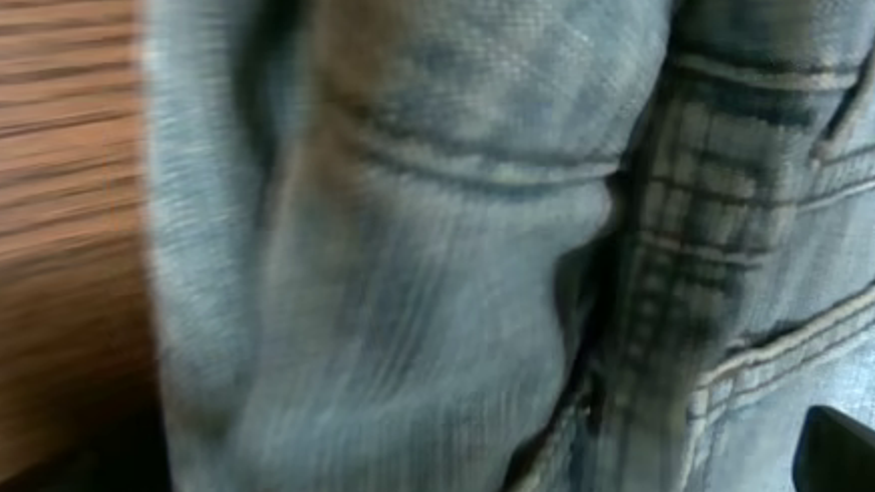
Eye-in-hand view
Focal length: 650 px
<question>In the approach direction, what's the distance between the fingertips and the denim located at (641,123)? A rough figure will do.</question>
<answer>About 3 centimetres</answer>
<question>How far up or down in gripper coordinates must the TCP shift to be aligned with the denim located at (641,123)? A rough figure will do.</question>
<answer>Up 4 centimetres</answer>
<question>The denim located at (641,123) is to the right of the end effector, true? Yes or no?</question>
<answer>Yes</answer>
